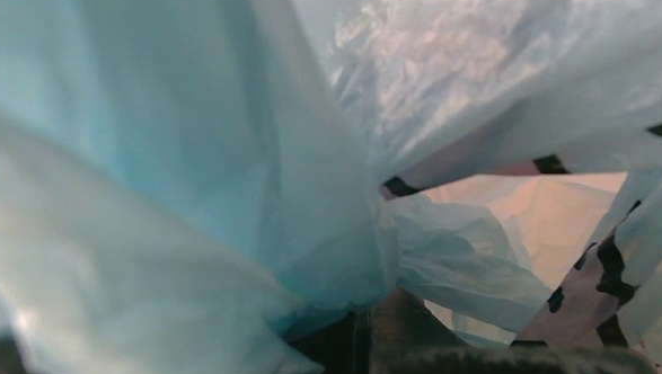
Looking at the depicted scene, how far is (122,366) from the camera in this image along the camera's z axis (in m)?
0.035

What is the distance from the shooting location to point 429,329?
8.0cm

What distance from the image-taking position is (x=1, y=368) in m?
0.035

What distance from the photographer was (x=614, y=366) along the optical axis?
32mm

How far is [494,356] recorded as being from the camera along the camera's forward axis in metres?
0.033

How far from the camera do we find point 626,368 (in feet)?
0.104

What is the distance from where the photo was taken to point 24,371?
35 mm
